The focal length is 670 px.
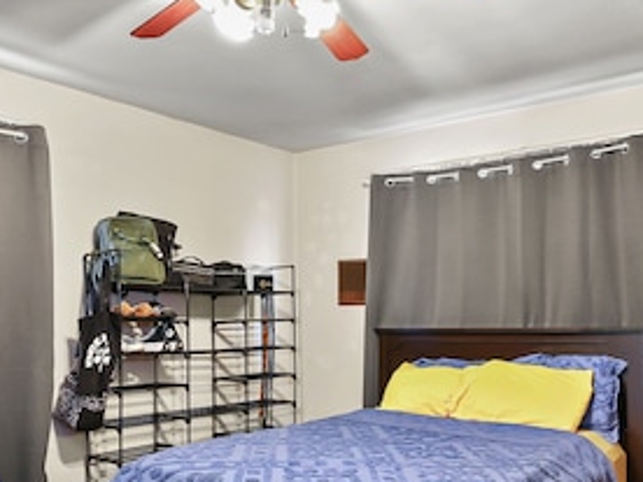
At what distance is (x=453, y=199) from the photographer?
4.05 meters

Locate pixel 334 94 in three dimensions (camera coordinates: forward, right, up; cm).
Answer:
(377, 9, 78)

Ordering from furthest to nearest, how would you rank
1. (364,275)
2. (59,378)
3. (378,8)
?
(364,275) > (59,378) > (378,8)

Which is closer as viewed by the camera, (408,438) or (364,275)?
(408,438)

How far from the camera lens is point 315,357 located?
4.70 m

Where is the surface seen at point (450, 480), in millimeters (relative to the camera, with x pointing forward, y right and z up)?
(2139, 441, -813)

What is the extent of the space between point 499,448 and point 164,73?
2.42m

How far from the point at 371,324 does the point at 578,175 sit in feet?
5.12

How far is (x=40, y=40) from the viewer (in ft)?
10.4

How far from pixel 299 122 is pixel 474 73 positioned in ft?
4.13

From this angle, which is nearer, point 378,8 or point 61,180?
point 378,8

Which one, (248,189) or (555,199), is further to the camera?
(248,189)

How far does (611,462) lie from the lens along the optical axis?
112 inches

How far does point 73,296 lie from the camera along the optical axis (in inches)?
144

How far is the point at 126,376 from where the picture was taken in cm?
377

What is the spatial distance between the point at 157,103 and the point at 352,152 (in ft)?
4.53

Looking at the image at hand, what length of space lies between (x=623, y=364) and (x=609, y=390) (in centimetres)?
18

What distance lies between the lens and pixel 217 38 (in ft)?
10.2

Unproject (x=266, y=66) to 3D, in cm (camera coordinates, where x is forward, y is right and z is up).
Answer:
(340, -25, 83)

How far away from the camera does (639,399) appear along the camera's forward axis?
316 centimetres

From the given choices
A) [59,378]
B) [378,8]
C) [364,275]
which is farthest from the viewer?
[364,275]

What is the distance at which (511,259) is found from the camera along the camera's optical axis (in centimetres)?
378

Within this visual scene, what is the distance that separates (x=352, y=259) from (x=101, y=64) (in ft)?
6.58
